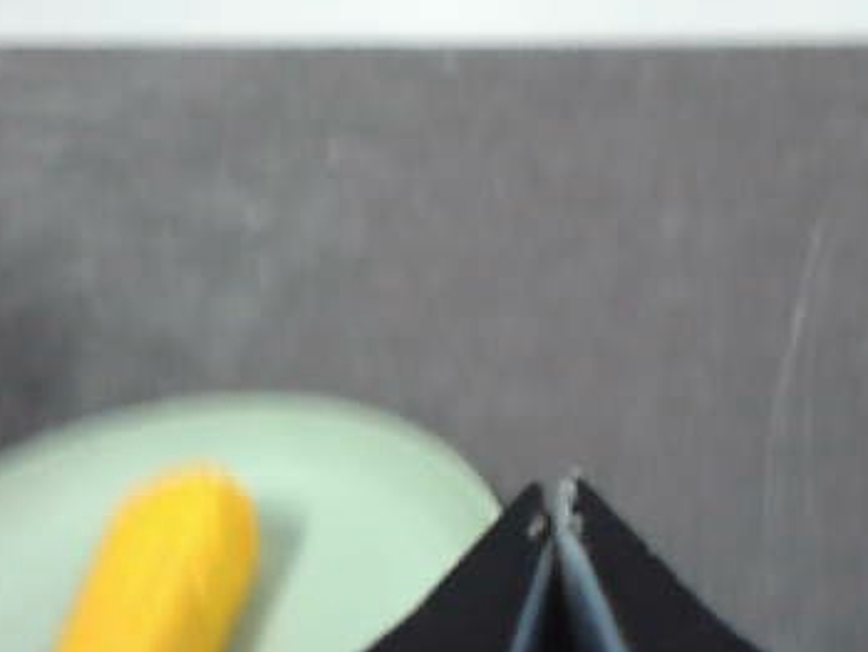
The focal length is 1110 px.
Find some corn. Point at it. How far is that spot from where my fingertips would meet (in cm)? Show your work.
Where the fingertips would meet: pixel (557, 509), depth: about 13.4 cm
Corn: pixel (167, 588), depth: about 29.8 cm
Ahead = object depth - fingertip depth = 29.8 - 13.4 = 16.4 cm
Right of the fingertips: about -10.4 cm
Down from the fingertips: about 5.2 cm
Distance = sqrt(ahead^2 + right^2 + down^2) = sqrt(16.4^2 + (-10.4)^2 + 5.2^2) = 20.1 cm
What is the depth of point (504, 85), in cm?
71.6
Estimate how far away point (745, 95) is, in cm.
68.1
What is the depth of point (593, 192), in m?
0.577
